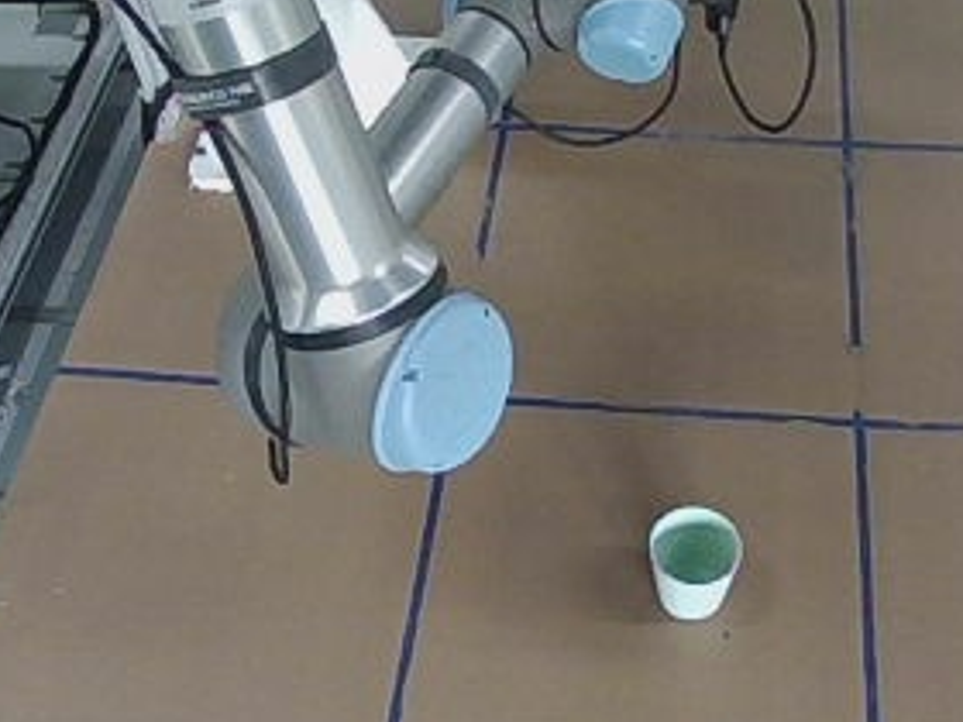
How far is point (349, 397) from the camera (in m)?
0.786
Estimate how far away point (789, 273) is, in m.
1.351
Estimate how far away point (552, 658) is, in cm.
109.1
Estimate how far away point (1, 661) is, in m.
1.090
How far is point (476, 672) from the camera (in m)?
1.087
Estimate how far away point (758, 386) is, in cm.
126.2
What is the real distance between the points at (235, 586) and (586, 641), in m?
0.318
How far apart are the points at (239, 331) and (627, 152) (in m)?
0.702
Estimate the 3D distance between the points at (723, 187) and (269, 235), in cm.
76.6
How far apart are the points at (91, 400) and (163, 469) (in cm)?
12.1
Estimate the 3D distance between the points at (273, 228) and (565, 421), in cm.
52.8
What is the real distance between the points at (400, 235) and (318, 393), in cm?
11.3
